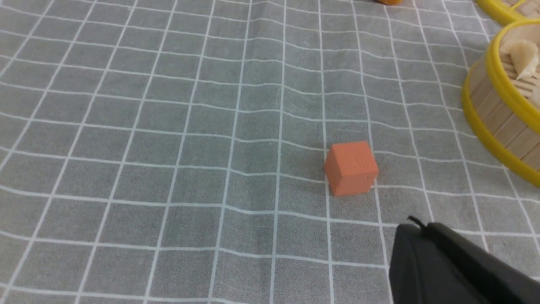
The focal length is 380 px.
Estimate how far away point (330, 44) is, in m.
0.49
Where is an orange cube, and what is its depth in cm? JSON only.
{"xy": [351, 169], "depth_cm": 33.6}
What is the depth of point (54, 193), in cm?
32.7
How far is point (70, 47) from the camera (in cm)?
43.3
